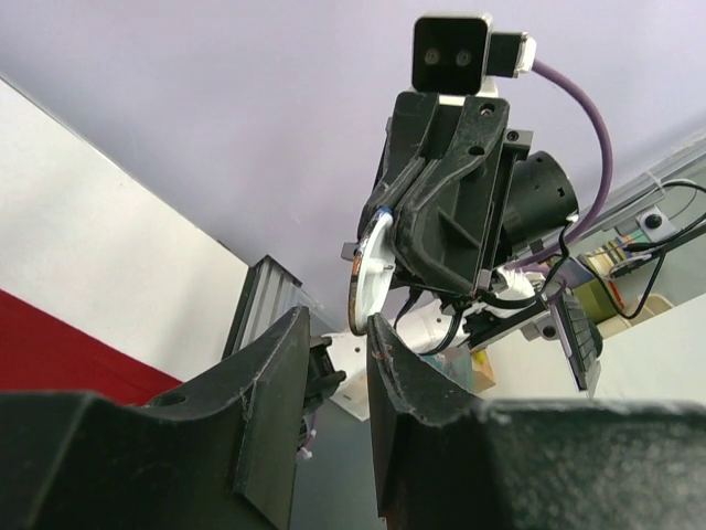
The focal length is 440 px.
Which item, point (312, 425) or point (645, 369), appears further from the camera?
point (645, 369)

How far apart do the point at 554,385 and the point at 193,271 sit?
7.263 ft

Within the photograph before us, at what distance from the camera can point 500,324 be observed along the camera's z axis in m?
0.58

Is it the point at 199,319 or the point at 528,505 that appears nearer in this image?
the point at 528,505

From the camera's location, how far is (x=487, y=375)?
2.49 meters

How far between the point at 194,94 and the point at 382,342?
2.101 feet

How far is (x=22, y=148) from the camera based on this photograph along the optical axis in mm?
537

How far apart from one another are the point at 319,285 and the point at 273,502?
76.5 cm

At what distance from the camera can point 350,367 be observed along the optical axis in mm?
520

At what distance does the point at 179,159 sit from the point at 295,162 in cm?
18.7

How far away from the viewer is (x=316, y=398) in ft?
1.66

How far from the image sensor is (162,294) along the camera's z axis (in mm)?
585

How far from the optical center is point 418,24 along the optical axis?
24.4cm

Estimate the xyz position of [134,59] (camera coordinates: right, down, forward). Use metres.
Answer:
(-0.306, -0.297, 0.605)

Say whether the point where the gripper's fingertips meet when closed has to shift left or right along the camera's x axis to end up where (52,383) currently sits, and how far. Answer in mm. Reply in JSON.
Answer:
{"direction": "left", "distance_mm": 285}

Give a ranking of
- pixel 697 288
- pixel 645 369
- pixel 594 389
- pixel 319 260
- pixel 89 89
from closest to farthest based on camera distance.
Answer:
1. pixel 89 89
2. pixel 594 389
3. pixel 319 260
4. pixel 645 369
5. pixel 697 288

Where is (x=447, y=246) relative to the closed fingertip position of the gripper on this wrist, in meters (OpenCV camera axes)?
(0.052, -0.028, 0.063)

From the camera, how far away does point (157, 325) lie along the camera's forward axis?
551 millimetres

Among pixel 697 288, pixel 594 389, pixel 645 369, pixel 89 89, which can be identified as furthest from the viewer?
pixel 697 288

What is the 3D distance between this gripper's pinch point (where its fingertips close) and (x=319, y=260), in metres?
0.67

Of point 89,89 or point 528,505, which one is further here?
point 89,89

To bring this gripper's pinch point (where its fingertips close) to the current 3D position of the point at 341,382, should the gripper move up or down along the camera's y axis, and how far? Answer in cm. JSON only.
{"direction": "down", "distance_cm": 11.6}

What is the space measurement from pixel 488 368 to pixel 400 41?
231.5 centimetres

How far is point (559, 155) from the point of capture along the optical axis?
67.5cm

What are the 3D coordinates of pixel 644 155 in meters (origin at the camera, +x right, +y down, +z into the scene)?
(0.462, -0.180, 0.673)

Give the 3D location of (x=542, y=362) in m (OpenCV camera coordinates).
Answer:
(1.085, 0.525, 2.445)

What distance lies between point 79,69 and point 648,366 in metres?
2.48
